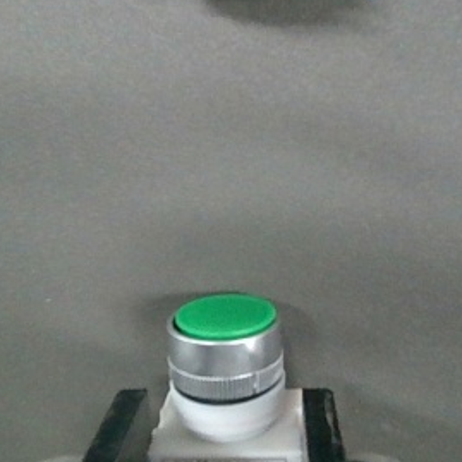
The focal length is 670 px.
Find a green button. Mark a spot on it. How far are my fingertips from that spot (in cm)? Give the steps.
Where the fingertips would meet: at (226, 456), depth ~ 16.4 cm
Green button: at (215, 316), depth ~ 15.8 cm
Forward = object depth - fingertip depth = 15.8 - 16.4 = -0.6 cm
Right of the fingertips ~ -0.2 cm
Down from the fingertips ~ -3.6 cm
Distance = sqrt(forward**2 + right**2 + down**2) = sqrt((-0.6)**2 + (-0.2)**2 + (-3.6)**2) = 3.7 cm
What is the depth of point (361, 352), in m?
0.176
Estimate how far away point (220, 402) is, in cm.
15.0
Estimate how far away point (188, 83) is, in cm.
16.2
